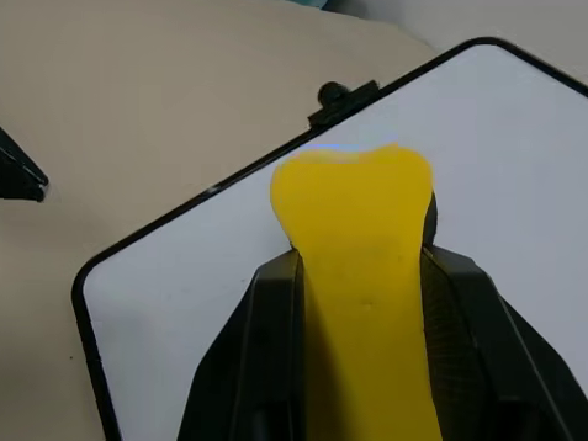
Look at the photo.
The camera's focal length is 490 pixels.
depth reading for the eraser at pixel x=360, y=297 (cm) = 9
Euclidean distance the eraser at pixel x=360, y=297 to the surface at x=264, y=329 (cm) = 3
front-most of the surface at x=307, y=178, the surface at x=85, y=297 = surface at x=307, y=178
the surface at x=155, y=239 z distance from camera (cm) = 20
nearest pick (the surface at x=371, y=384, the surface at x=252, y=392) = surface at x=252, y=392
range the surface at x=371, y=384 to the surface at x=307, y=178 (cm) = 4
